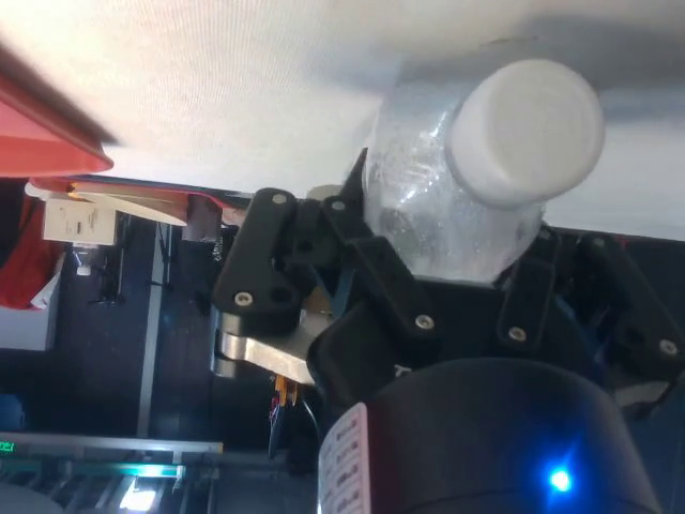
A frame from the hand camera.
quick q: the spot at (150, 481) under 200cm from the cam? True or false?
False.
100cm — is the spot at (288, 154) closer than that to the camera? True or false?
True.
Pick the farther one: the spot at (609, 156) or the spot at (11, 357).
The spot at (11, 357).
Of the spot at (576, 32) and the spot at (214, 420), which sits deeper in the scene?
The spot at (214, 420).
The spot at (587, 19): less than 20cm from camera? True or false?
True.
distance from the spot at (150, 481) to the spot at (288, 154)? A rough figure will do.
427cm.
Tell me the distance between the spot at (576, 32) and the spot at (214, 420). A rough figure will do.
452cm.
